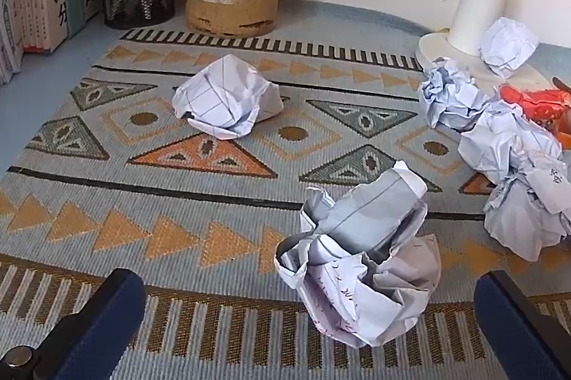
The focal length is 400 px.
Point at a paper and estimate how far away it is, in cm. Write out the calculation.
Location: (227, 97)
Edges: (190, 124), (261, 77)
Apparent size = sqrt((261 - 190)^2 + (124 - 77)^2) = 85 px
True size: about 5.4 cm
Distance = focal length * true size / apparent size = 400 * 5.4 / 85 = 25.4 cm
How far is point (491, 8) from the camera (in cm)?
35.1
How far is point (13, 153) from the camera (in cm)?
20.0
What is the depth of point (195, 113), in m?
0.233
